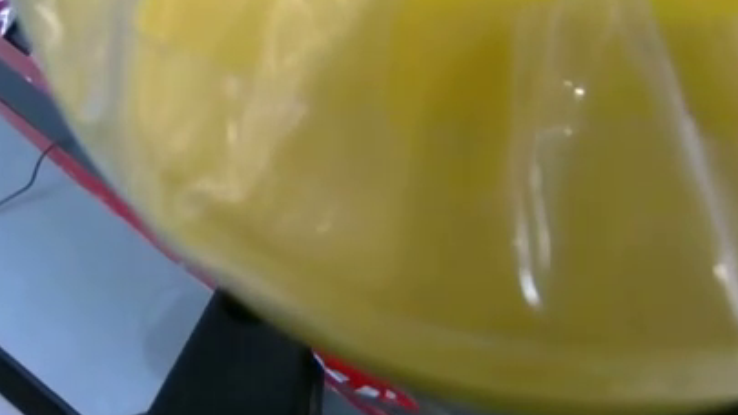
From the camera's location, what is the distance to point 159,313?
126.0 centimetres

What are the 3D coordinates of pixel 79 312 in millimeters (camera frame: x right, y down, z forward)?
(-604, 217, 1294)

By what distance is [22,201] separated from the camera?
1400mm

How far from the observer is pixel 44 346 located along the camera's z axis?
1277 millimetres

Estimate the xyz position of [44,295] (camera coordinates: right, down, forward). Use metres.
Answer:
(-0.688, 0.185, 1.315)

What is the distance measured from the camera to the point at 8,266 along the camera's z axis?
1348mm

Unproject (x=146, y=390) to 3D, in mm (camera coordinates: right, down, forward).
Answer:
(-434, 356, 1218)

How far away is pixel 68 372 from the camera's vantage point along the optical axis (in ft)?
4.110

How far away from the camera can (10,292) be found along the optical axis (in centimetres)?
132.8

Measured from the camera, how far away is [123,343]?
125.7 cm

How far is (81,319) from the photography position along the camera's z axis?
1.287m

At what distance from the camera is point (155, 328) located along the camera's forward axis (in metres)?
1.253
